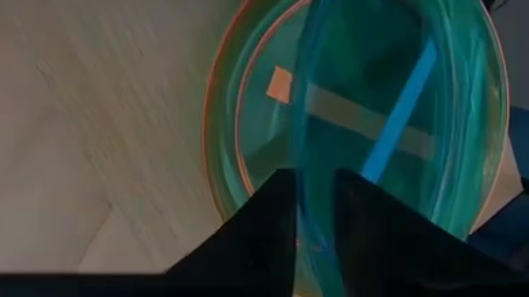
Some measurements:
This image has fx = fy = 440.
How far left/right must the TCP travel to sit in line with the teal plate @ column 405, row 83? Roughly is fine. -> 5 cm right
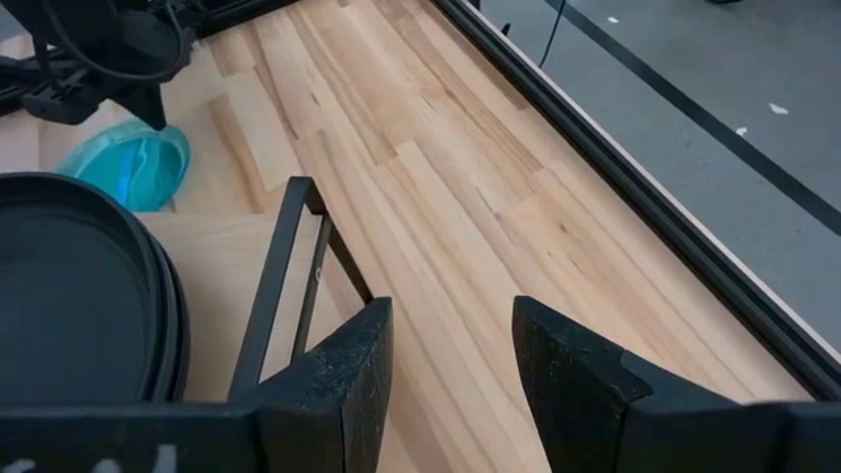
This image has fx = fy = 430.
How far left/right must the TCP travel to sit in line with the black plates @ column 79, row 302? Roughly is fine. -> 17 cm left
